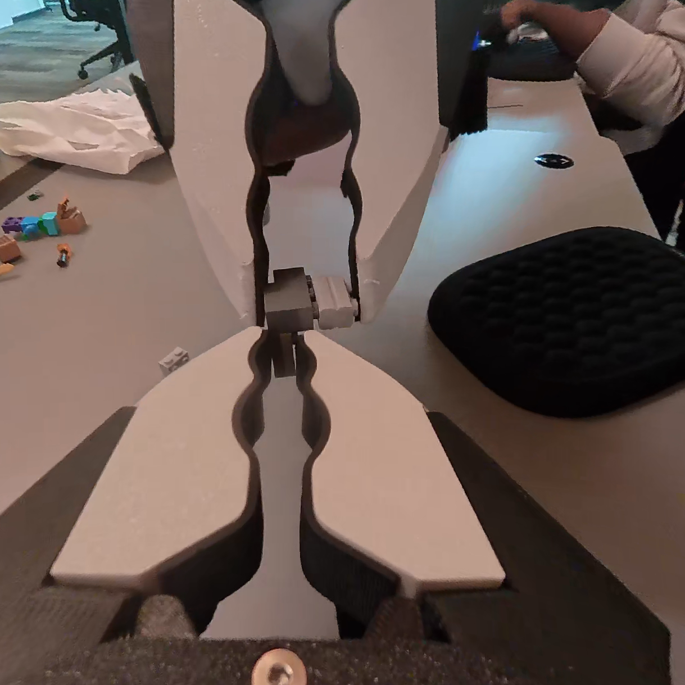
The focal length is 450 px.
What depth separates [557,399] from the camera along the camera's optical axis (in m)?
0.247

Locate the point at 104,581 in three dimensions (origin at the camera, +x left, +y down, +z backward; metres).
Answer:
(0.033, 0.033, -0.056)

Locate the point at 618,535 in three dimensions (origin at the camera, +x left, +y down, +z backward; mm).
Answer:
(-116, 84, -207)

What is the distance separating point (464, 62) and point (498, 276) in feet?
0.645

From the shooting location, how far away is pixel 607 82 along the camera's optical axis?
742 mm

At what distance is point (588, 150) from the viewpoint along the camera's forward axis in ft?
1.659

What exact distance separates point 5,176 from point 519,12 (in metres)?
0.757

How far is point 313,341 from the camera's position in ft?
0.385

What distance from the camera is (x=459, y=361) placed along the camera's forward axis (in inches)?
11.03

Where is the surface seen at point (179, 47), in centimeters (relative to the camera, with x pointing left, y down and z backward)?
(4.6, -8.1, -12.5)

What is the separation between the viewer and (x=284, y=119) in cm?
17.7

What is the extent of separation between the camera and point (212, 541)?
64 millimetres

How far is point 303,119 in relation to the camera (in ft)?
0.585

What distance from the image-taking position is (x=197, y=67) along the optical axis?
0.411ft
